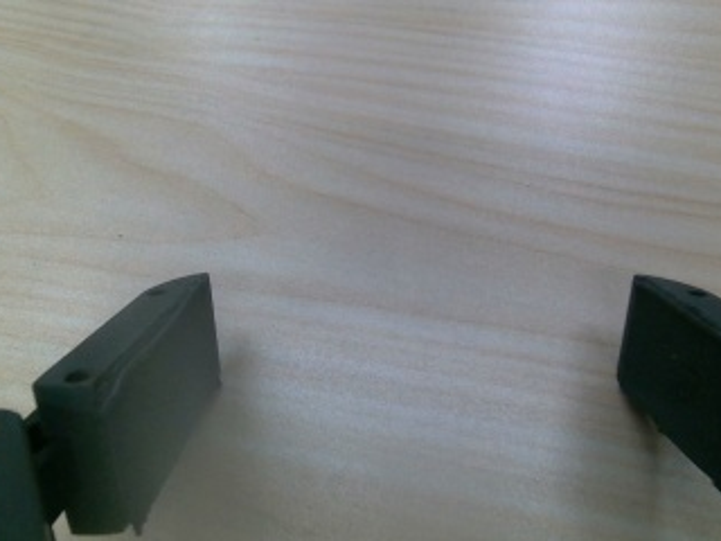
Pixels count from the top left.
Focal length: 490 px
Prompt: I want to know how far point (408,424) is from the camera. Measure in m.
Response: 0.098 m

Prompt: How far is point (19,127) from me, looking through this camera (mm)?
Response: 136 mm

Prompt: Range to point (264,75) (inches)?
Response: 5.7 in

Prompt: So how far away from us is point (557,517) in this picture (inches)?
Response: 3.5 in

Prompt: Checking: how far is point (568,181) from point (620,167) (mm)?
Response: 15 mm

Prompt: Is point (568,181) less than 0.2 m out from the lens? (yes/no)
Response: Yes

